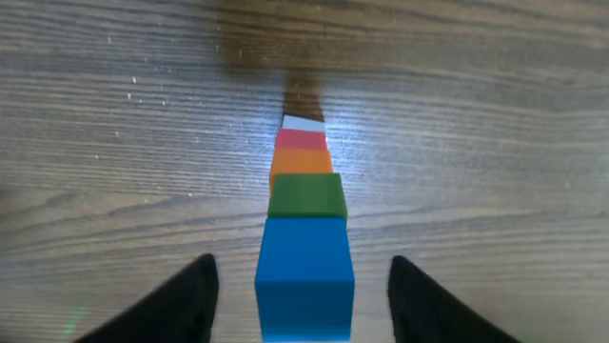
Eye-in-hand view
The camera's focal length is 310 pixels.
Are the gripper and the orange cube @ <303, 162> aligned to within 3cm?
yes

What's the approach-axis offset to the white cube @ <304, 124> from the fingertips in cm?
10.7cm or so.

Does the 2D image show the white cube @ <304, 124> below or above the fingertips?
In the 2D image, the white cube @ <304, 124> is above the fingertips.

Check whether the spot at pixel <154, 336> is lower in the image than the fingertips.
Yes.

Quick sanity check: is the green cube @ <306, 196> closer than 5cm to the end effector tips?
yes

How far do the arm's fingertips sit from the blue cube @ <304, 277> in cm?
That's about 1.3cm.

